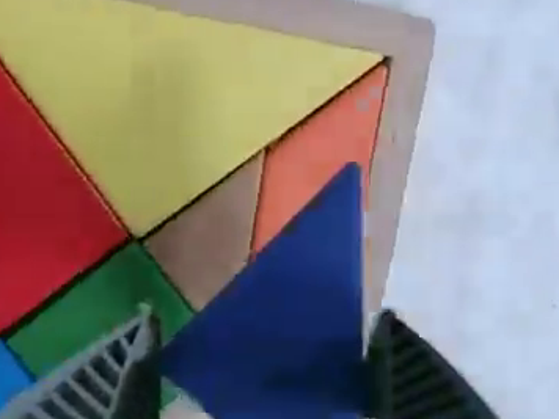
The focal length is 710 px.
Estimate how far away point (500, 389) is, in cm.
19.4
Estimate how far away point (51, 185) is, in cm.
15.1
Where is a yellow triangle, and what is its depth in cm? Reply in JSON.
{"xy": [162, 98], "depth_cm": 15.3}
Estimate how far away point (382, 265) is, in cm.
17.6
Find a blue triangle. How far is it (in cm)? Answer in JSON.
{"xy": [270, 357], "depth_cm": 11.8}
